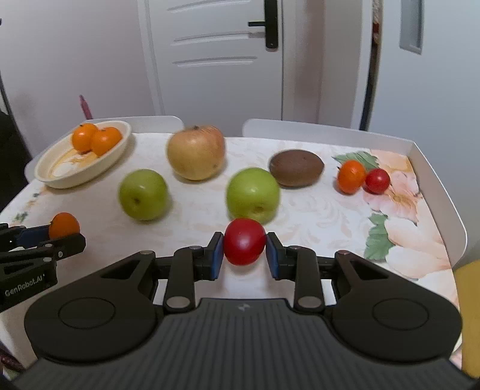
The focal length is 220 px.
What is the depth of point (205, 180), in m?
0.28
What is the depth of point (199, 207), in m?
0.24
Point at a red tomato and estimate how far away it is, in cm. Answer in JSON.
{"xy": [244, 241], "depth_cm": 13.3}
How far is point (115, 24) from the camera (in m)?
0.81
